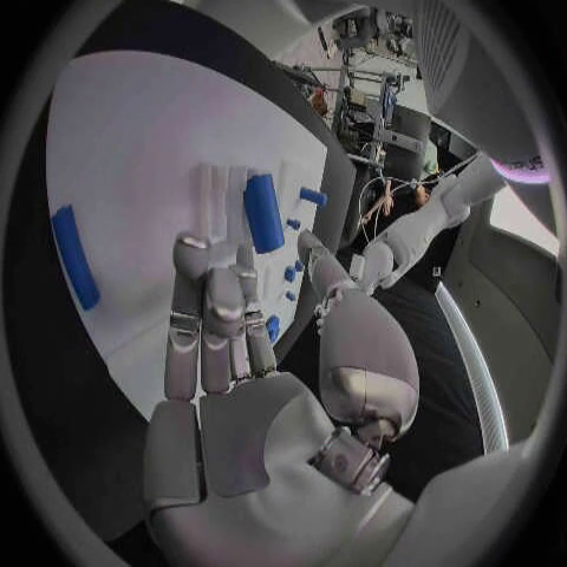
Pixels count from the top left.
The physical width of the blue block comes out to 0.029 metres.
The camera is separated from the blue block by 0.139 metres.
